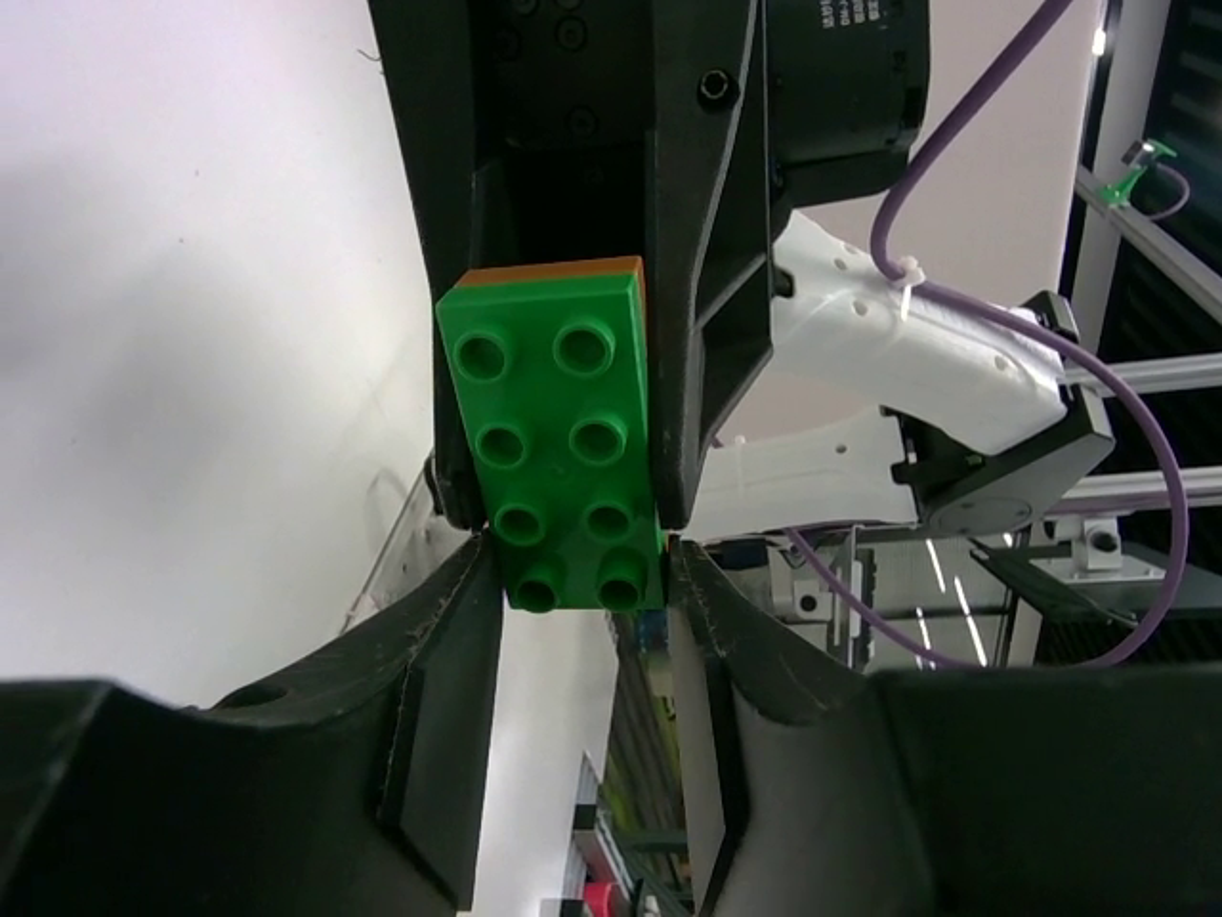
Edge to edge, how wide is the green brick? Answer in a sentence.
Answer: The width across the green brick works out to 1.2 inches.
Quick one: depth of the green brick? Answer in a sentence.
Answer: In camera coordinates, the green brick has a depth of 4.9 inches.
